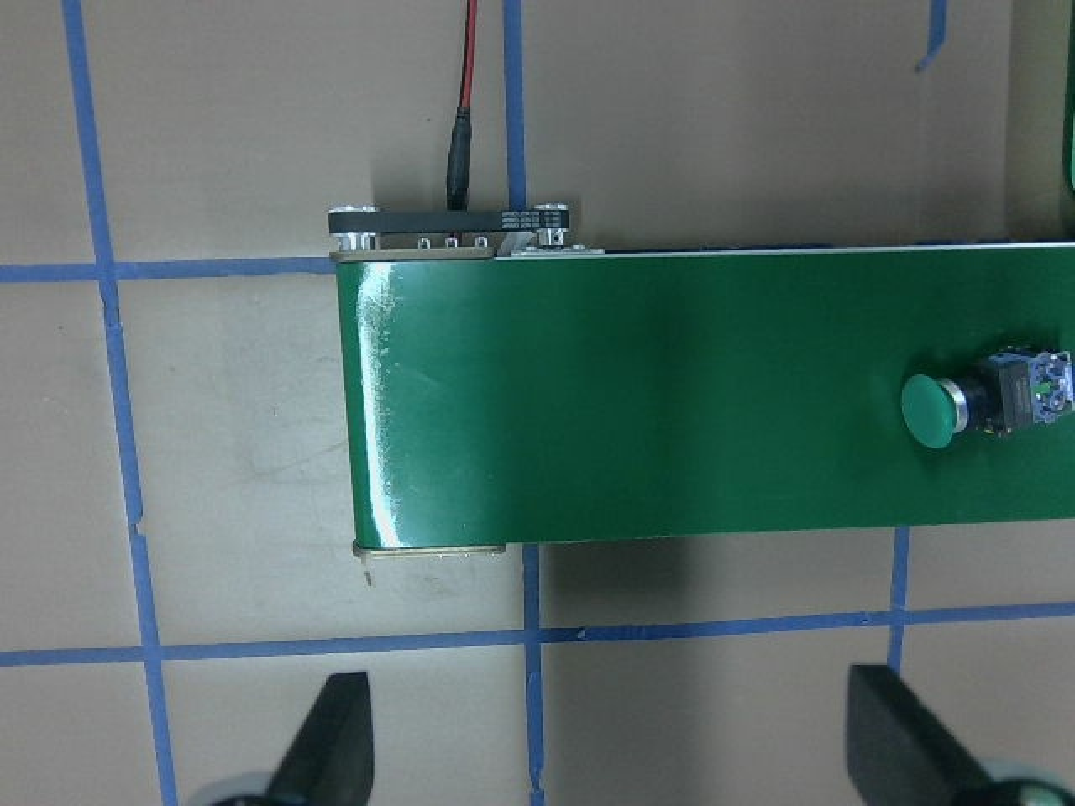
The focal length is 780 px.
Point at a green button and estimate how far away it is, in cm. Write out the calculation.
Pixel: (928, 407)
Opposite edges: (907, 382), (950, 442)
Span in pixels = √((950 − 907)² + (442 − 382)²) = 74 px
True span ≈ 3.7 cm
Depth = focal length × true span / span in pixels = 780 × 3.7 / 74 = 39.0 cm
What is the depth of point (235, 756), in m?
0.51
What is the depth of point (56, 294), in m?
0.45
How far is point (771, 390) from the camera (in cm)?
40.7
